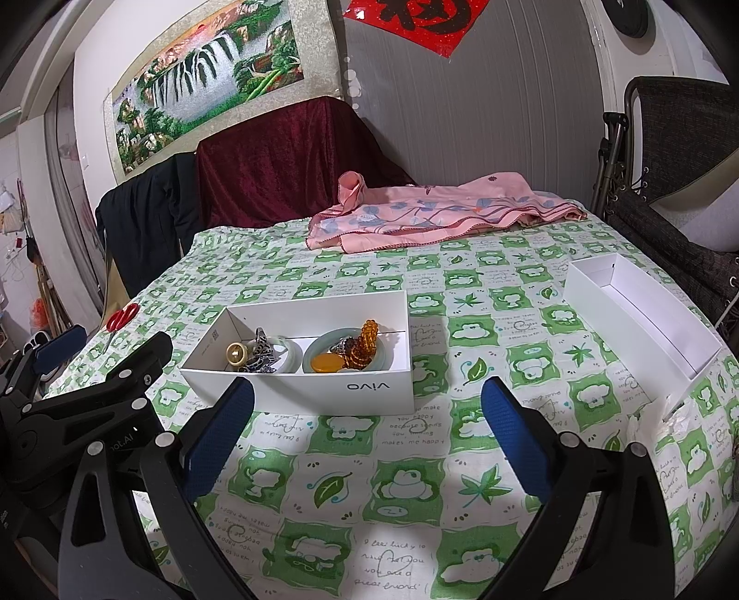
What's the depth of the crumpled pink floral cloth at x=439, y=216 in this frame in centimetres? Roughly is fine. Write 'not visible' for anything that's not in the picture. -> approx. 45 cm
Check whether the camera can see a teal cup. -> no
From the viewpoint of this shot, is pixel x=180, y=329 under 10 cm away? -> no
Check which of the glossy amber oval stone and pixel x=394, y=396 is farther from the camera. Write 'not visible' for anything that's not in the picture. -> the glossy amber oval stone
So how far away from us is pixel x=347, y=275 in this picture in centimetres? Roughly is fine. -> approx. 38 cm
